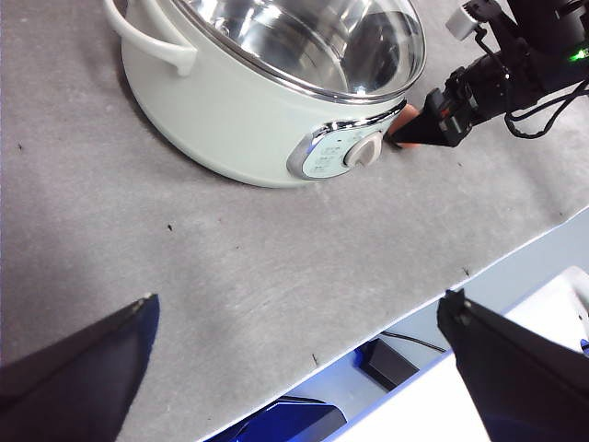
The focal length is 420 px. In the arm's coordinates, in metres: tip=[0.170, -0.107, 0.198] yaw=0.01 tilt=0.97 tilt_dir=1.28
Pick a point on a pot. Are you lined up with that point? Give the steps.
Pot: at (230, 100)
Spot straight below the gripper: (187, 400)
Offset right in the picture ~ -0.015 m, ignoring height (the point only appears right of the landing spot because of the viewpoint)
Offset up in the picture ~ 0.175 m
Picture right, in the arm's axes = (cos(yaw), sin(yaw)) = (cos(0.01), sin(0.01)) = (1.000, 0.010)
Picture up, in the arm's axes = (-sin(yaw), cos(yaw)) = (-0.010, 1.000)
Move = offset right * picture right + offset up * picture up = -0.015 * (1.000, 0.010) + 0.175 * (-0.010, 1.000) = (-0.017, 0.175) m
Goal = tip + move = (0.170, -0.107) + (-0.017, 0.175) = (0.153, 0.068) m
Distance to move = sqrt((-0.017)**2 + 0.175**2) = 0.176 m
Lined up (within 0.02 m)? 0.176 >= 0.02, so no
